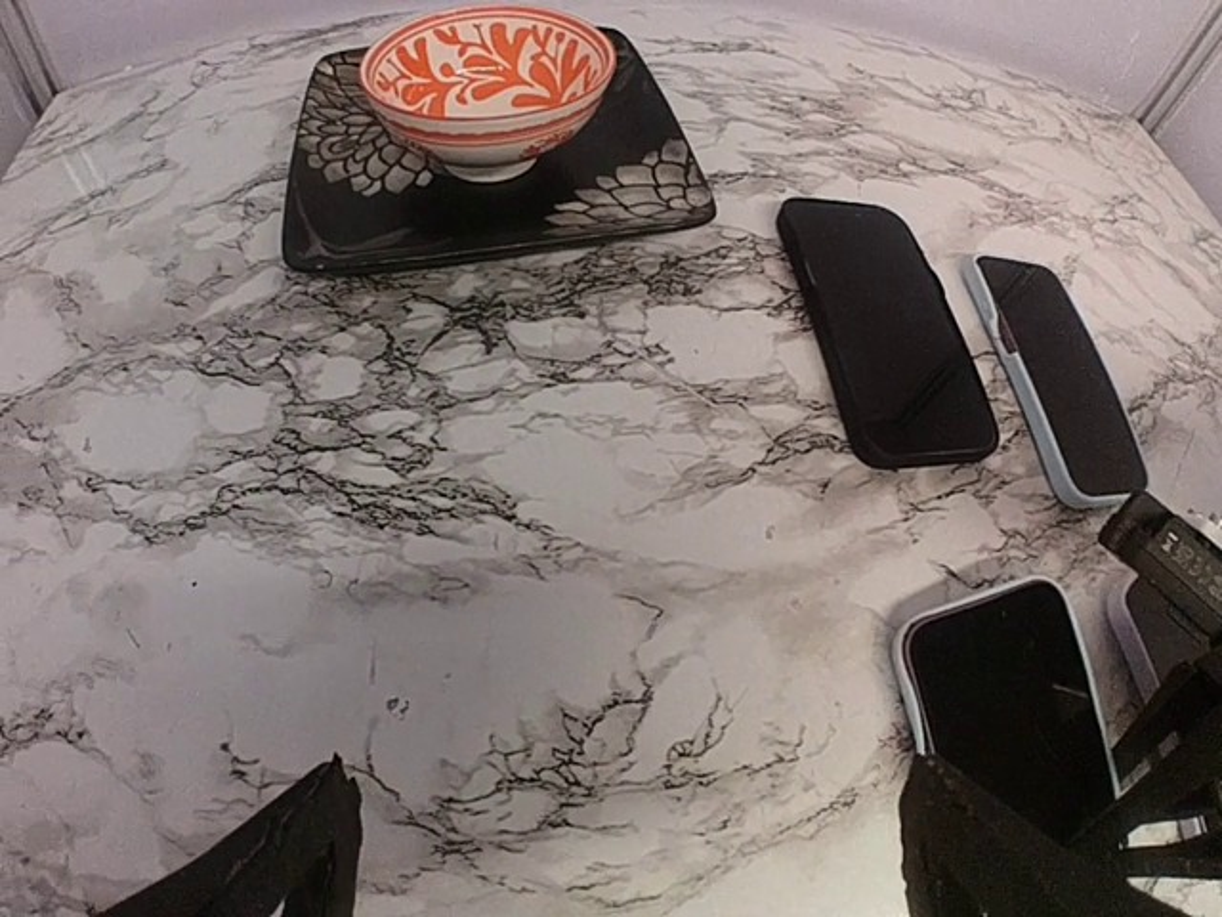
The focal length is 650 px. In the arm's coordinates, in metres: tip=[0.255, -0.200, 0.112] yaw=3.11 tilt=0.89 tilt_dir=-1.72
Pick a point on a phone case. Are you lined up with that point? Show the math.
Phone case: at (1066, 491)
Spot straight below the gripper: (583, 784)
Error right in the image ~ 0.219 m
Error up in the image ~ 0.105 m
Image right, in the arm's axes = (cos(yaw), sin(yaw)) = (cos(3.11), sin(3.11)) = (-1.000, 0.032)
Image up, in the arm's axes = (-sin(yaw), cos(yaw)) = (-0.032, -1.000)
Move = error right * image right + error up * image up = 0.219 * (-1.000, 0.032) + 0.105 * (-0.032, -1.000) = (-0.222, -0.098) m
Goal = tip + move = (0.255, -0.200) + (-0.222, -0.098) = (0.033, -0.298) m
Length of the move = sqrt((-0.222)**2 + (-0.098)**2) = 0.243 m
Lined up (within 0.02 m)? 0.243 >= 0.02, so no
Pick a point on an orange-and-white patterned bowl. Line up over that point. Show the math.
Orange-and-white patterned bowl: at (485, 86)
Spot straight below the gripper: (583, 784)
Error right in the image ~ -0.060 m
Error up in the image ~ 0.313 m
Image right, in the arm's axes = (cos(yaw), sin(yaw)) = (cos(3.11), sin(3.11)) = (-1.000, 0.032)
Image up, in the arm's axes = (-sin(yaw), cos(yaw)) = (-0.032, -1.000)
Move = error right * image right + error up * image up = -0.060 * (-1.000, 0.032) + 0.313 * (-0.032, -1.000) = (0.050, -0.315) m
Goal = tip + move = (0.255, -0.200) + (0.050, -0.315) = (0.305, -0.515) m
Length of the move = sqrt(0.050**2 + (-0.315)**2) = 0.319 m
Already lined up (within 0.02 m)? 0.319 >= 0.02, so no
